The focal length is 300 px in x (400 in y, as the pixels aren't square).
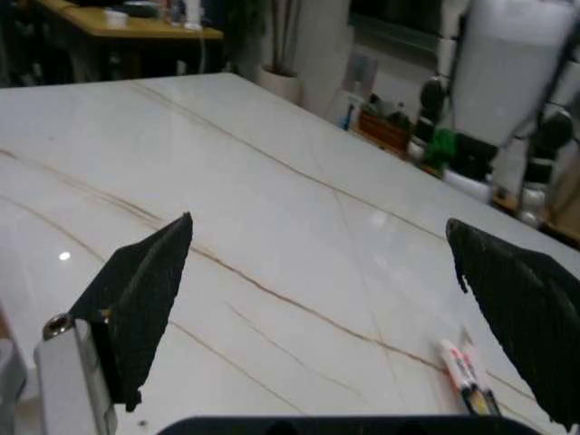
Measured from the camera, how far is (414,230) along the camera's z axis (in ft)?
1.795

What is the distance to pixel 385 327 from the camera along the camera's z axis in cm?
36.8

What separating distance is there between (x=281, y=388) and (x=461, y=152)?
2.393 ft

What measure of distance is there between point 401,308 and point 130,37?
166.5 cm

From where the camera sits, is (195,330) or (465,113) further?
(465,113)

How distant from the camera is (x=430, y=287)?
439 mm

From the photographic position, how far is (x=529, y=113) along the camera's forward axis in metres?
0.683

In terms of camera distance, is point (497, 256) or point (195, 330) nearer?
point (497, 256)

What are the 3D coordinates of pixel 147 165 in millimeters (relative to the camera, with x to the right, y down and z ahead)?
(-263, -74, 537)

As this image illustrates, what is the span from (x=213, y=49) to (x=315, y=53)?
3.628 ft

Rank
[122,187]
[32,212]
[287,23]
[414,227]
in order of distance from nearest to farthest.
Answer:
[32,212]
[122,187]
[414,227]
[287,23]

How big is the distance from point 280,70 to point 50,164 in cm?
242.0

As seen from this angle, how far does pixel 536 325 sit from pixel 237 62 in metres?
3.494

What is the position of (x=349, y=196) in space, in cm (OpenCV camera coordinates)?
(12.3, -3.4, 59.6)

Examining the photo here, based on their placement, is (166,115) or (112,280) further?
(166,115)

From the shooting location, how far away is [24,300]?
0.996 ft

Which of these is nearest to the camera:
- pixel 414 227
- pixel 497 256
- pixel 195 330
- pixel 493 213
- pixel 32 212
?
pixel 497 256

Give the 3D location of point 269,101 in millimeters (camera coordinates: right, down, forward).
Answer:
(-63, -289, 955)

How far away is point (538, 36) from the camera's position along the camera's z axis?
2.068 ft

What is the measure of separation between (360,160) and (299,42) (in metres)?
2.309

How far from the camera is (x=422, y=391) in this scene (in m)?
0.314

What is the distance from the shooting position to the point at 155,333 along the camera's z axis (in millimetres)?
89

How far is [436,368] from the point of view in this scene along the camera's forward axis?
0.338m
